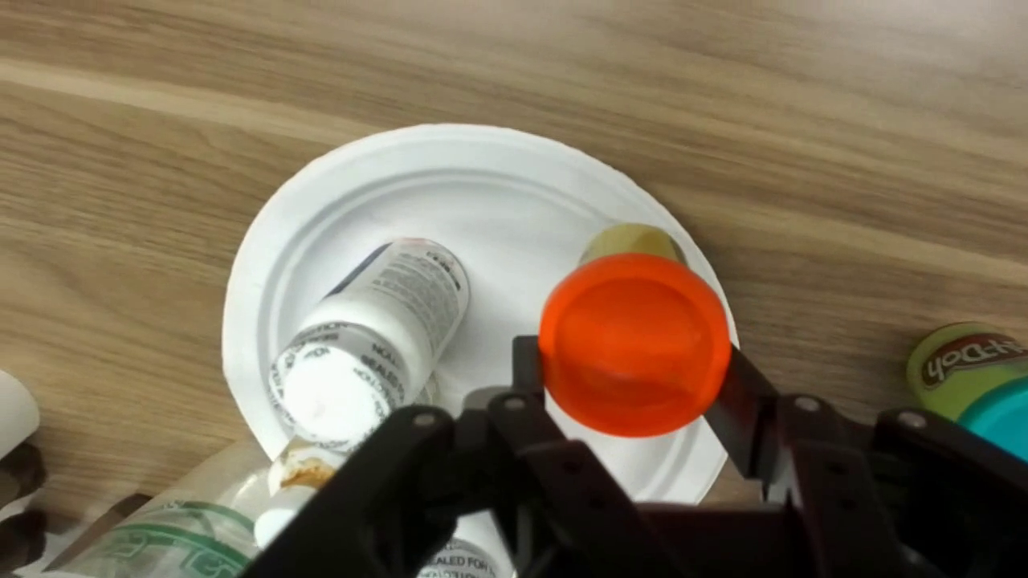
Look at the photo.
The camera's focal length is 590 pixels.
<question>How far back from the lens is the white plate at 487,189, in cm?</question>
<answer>22 centimetres</answer>
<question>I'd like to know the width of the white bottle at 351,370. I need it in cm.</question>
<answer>4 centimetres</answer>
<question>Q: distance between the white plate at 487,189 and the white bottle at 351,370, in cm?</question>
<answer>9 centimetres</answer>
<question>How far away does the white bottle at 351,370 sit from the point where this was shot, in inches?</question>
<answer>7 inches</answer>
